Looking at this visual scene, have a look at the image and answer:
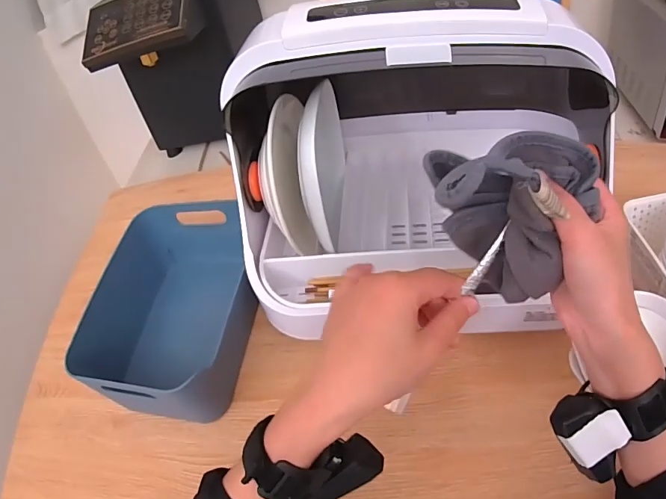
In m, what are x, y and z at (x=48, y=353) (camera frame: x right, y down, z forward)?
(-0.416, 0.134, 0.561)

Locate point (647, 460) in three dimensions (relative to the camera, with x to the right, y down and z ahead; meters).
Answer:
(0.227, 0.145, 0.247)

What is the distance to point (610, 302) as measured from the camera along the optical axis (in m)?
0.240

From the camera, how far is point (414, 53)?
1.064 ft

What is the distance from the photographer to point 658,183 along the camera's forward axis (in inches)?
22.65

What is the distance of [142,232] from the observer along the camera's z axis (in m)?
0.547

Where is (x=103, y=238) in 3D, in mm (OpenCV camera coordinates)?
(-386, -29, 708)

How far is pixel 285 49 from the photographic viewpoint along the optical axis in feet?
1.211

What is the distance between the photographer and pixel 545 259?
0.270 m

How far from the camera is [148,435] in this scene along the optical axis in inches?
17.71

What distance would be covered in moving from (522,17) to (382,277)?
10.07 inches

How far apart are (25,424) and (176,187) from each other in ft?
1.513

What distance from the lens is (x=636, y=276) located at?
1.366 feet

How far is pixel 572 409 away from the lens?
0.258 meters

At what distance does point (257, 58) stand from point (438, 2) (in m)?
0.163
